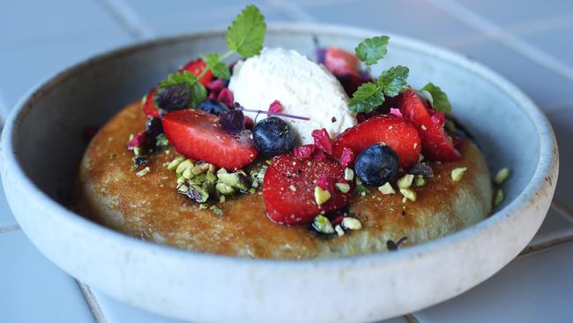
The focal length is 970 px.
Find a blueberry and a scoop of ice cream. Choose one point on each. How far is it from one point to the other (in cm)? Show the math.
Blueberry: at (376, 164), depth ~ 34.1 cm
Scoop of ice cream: at (293, 91), depth ~ 36.7 cm
Offset across the image ~ 4.0 cm
Depth offset = 36.7 - 34.1 = 2.6 cm
Straight-line distance = sqrt(offset across the image**2 + depth offset**2) = sqrt(4.0**2 + 2.6**2) = 4.8 cm
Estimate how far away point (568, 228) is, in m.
0.375
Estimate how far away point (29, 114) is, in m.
0.383
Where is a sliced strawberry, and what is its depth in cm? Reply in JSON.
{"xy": [207, 139], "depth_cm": 35.7}
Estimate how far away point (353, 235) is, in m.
0.334
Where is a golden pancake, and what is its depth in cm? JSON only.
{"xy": [249, 216], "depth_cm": 33.9}
